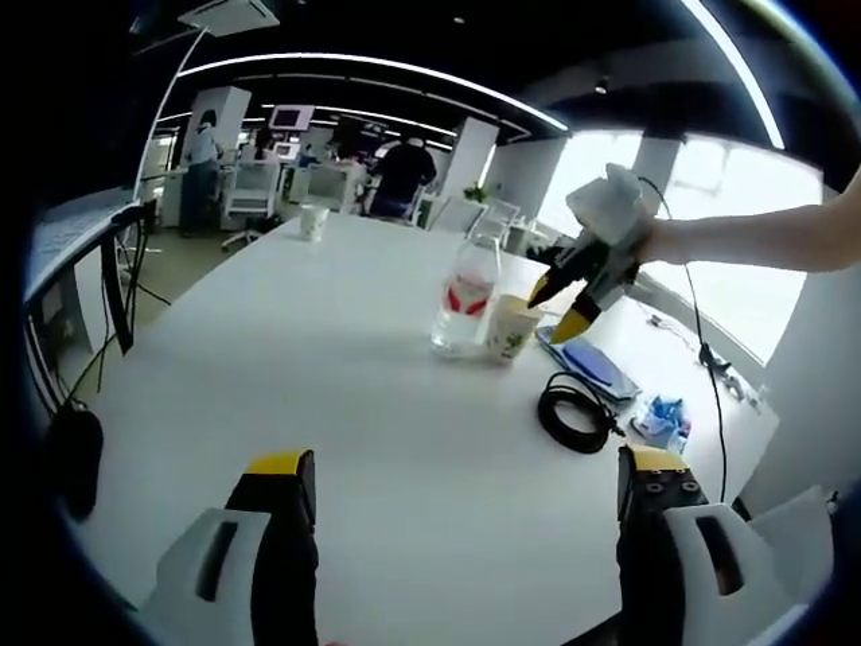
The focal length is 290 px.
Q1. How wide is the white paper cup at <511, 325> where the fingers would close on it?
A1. That'd be about 2.3 inches.

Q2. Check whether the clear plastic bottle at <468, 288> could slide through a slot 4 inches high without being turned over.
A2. Nope.

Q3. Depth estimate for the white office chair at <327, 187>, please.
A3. I'd say 78.6 inches.

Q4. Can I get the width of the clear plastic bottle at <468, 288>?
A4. Probably around 2.0 inches.

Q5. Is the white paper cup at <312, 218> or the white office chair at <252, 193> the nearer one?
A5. The white paper cup is in front.

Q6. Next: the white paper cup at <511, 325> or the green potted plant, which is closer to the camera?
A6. Going with the white paper cup.

